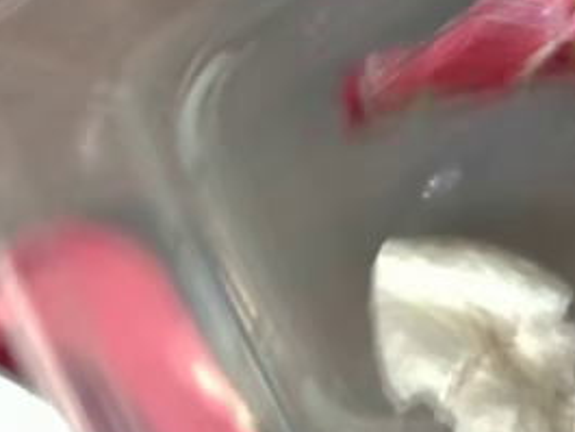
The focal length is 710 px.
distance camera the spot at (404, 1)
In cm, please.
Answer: 24.0 cm
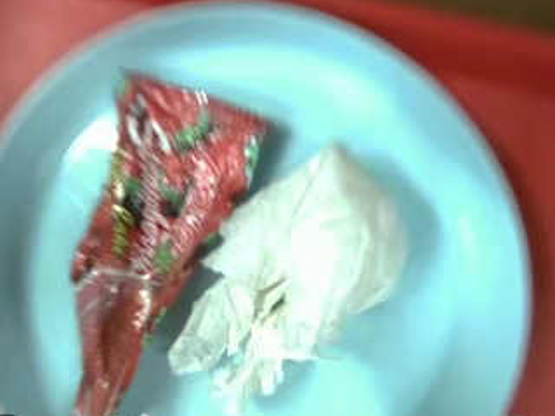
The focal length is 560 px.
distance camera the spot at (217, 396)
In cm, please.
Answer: 20.0 cm
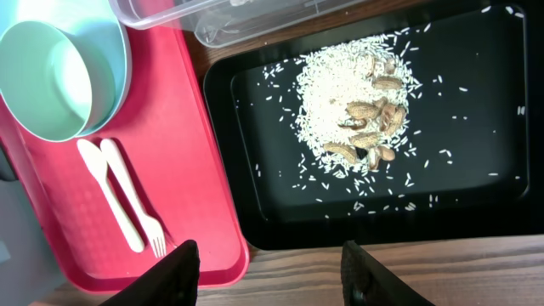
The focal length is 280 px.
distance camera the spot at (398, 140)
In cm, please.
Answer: 25.0 cm
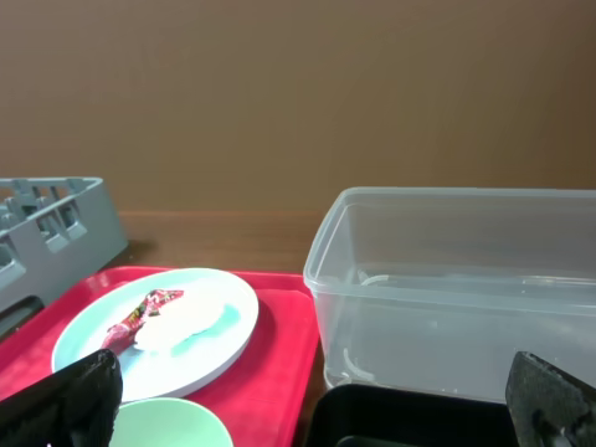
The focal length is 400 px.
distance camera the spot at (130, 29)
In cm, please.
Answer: 57.9 cm
